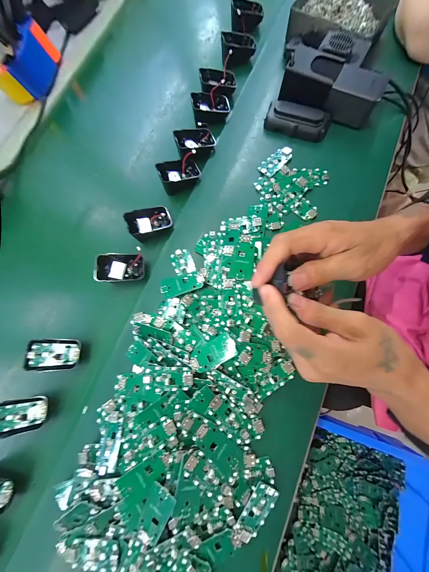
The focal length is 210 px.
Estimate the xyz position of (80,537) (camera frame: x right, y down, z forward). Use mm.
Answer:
(-165, 311, 257)

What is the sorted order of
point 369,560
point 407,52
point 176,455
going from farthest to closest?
point 369,560 > point 407,52 > point 176,455

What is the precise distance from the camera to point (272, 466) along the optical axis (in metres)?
0.259

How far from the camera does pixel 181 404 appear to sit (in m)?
0.267

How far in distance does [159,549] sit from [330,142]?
63.0 cm

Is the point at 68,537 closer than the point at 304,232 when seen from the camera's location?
No

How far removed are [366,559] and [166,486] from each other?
0.614 meters

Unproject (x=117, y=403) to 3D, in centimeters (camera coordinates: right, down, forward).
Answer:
(-13.2, 16.0, 28.3)

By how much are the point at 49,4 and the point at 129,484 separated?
110.9cm

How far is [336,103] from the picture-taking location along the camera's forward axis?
34.1 centimetres

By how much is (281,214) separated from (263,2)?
1.330 m

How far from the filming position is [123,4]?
0.557 m

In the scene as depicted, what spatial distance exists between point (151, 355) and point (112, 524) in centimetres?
19.8

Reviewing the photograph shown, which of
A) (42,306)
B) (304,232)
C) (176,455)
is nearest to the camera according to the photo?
(304,232)

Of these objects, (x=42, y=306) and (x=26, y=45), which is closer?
(x=26, y=45)

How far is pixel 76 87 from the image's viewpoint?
55.1cm

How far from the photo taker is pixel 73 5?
57.3 cm

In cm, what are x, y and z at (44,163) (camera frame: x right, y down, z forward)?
(-59.4, -42.8, 72.7)

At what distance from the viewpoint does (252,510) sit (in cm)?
24.4

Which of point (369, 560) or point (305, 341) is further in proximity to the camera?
point (369, 560)

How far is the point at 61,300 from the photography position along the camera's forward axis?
3.075ft

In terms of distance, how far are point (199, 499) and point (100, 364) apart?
22.1 centimetres

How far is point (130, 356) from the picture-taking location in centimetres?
29.4
